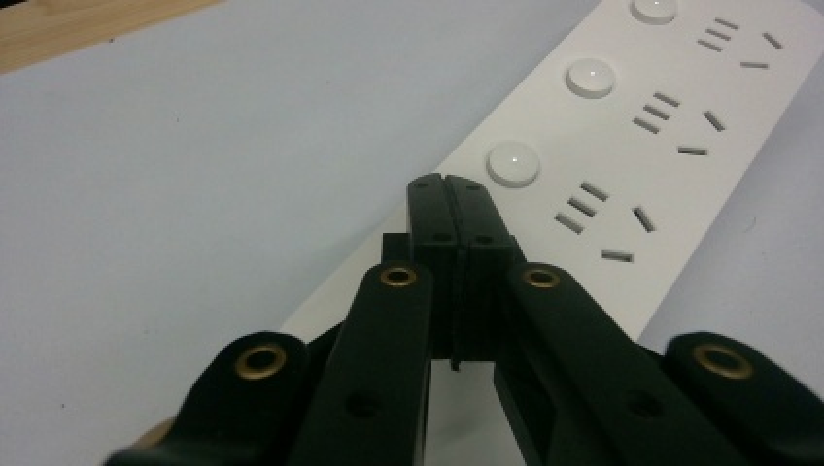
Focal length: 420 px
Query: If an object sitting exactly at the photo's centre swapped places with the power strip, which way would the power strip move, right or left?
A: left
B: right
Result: A
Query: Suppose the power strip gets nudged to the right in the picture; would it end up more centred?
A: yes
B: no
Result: B
